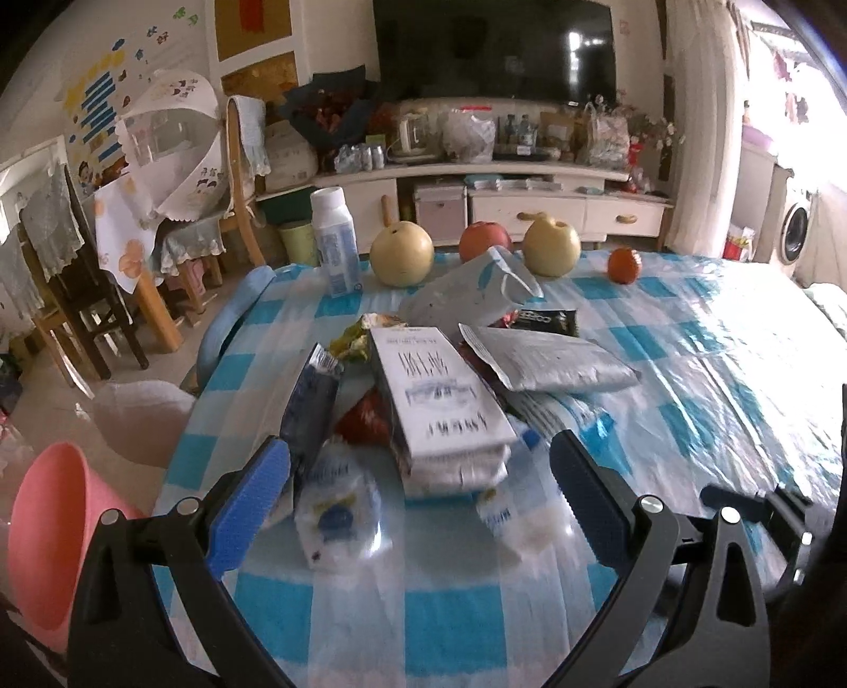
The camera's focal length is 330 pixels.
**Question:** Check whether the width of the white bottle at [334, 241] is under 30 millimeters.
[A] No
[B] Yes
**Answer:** [A] No

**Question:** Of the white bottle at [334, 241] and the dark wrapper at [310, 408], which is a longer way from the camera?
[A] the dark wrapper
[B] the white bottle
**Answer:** [B] the white bottle

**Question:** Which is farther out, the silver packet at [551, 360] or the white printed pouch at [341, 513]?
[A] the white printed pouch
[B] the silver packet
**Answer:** [B] the silver packet

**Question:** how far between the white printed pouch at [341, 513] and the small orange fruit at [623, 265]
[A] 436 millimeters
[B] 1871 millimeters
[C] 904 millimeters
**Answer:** [A] 436 millimeters

